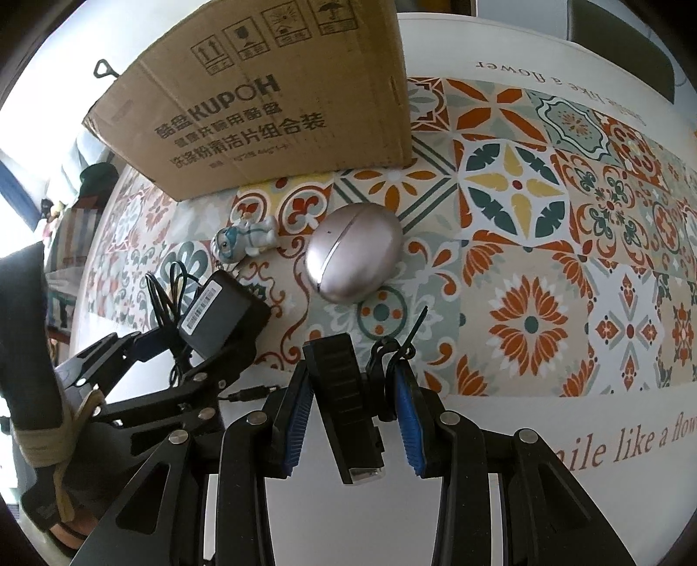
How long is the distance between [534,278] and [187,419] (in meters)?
0.19

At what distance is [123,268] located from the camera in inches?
9.54

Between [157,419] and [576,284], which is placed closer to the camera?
[157,419]

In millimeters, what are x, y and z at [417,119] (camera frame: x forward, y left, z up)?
(185, -54, 152)

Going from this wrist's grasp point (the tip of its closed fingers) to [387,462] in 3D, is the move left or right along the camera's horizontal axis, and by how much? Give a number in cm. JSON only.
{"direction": "right", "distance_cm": 1.9}

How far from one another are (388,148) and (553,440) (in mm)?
211

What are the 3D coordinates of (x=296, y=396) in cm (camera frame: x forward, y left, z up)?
(9.1, 2.0, -3.5)

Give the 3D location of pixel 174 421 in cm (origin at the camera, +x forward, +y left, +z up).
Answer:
(8.3, 7.2, -4.9)

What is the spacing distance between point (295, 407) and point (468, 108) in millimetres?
258

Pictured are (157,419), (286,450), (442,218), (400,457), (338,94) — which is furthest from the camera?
(442,218)

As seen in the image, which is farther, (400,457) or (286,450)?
(400,457)

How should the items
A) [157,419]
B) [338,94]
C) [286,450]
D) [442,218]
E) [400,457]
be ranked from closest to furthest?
[286,450], [157,419], [338,94], [400,457], [442,218]

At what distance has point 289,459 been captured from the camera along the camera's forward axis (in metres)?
0.07

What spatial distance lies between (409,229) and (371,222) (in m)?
0.04

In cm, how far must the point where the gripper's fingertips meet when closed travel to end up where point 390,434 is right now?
4.5

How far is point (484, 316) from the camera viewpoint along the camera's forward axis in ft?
0.46

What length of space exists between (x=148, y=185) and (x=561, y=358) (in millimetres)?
485

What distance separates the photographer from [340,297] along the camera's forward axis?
144 mm

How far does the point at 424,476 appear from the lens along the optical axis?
63 millimetres

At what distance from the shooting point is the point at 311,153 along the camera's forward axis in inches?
6.45

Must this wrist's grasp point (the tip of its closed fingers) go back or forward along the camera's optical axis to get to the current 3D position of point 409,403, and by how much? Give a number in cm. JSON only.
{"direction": "back", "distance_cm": 4.3}

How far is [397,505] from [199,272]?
0.23m

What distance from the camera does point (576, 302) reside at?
0.12 m

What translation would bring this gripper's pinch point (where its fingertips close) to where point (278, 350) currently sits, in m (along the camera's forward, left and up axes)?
(0.036, 0.049, 0.004)

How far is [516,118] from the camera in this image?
0.16m

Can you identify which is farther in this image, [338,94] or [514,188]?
[514,188]

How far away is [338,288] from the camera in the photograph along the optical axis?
0.14m
